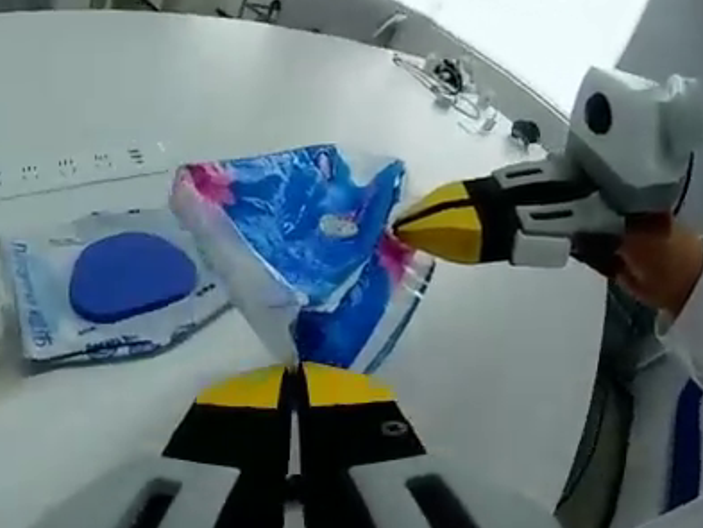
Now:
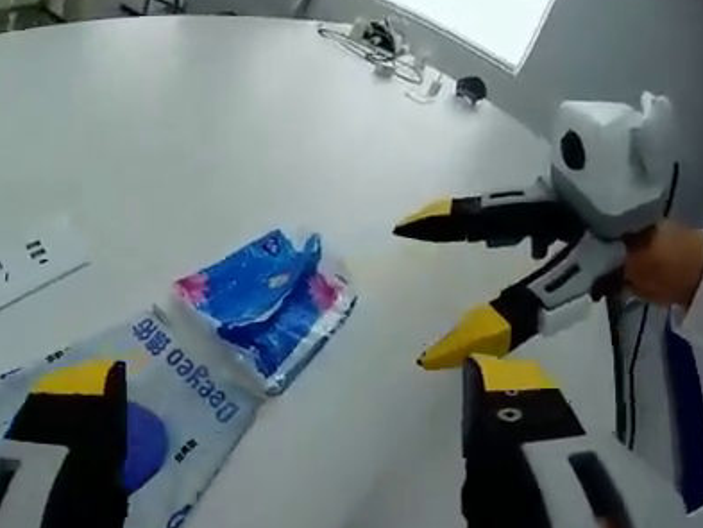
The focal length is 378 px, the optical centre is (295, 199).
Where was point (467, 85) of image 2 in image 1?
[522, 127]
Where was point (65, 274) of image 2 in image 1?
[153, 173]
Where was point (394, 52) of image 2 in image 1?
[458, 88]
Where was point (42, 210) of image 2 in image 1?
[143, 133]
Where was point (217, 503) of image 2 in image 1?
[215, 333]
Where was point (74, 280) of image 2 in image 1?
[159, 177]
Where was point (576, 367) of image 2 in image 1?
[553, 366]
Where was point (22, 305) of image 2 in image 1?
[117, 182]
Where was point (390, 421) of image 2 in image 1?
hidden
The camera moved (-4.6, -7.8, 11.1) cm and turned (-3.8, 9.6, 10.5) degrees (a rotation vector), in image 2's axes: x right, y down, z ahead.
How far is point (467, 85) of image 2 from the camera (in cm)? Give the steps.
Same point in image 1: (522, 127)
Lens distortion: too large to triangulate
Estimated depth ≈ 124.0 cm
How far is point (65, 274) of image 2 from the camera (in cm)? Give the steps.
Same point in image 1: (153, 173)
Lens distortion: too large to triangulate
Estimated depth ≈ 25.0 cm
